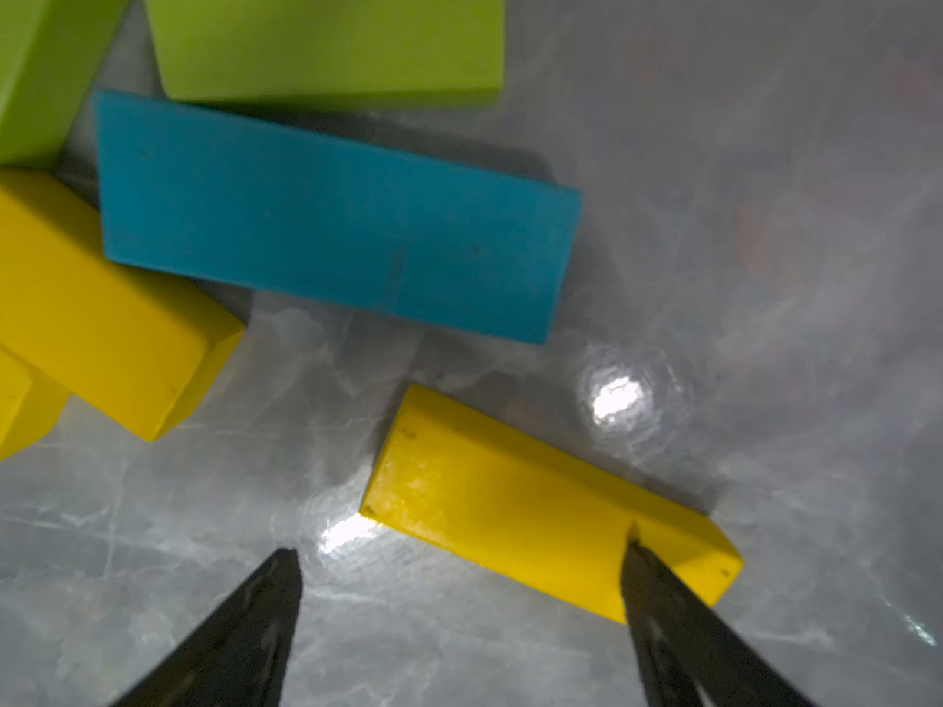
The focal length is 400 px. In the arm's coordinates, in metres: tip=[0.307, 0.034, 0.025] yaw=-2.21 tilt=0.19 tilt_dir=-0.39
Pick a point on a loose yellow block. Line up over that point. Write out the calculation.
Loose yellow block: at (539, 521)
Spot straight below the gripper: (447, 563)
Offset right in the picture: about 0.022 m
Offset up in the picture: about 0.012 m
Picture right, in the arm's axes = (cos(yaw), sin(yaw)) = (cos(-2.21), sin(-2.21)) = (-0.597, -0.803)
Picture up, in the arm's axes = (-sin(yaw), cos(yaw)) = (0.803, -0.597)
Move = offset right * picture right + offset up * picture up = 0.022 * (-0.597, -0.803) + 0.012 * (0.803, -0.597) = (-0.003, -0.025) m
Goal = tip + move = (0.307, 0.034) + (-0.003, -0.025) = (0.304, 0.009) m
Distance to move = sqrt((-0.003)^2 + (-0.025)^2) = 0.025 m
Already lined up (within 0.02 m)? 0.025 >= 0.02, so no
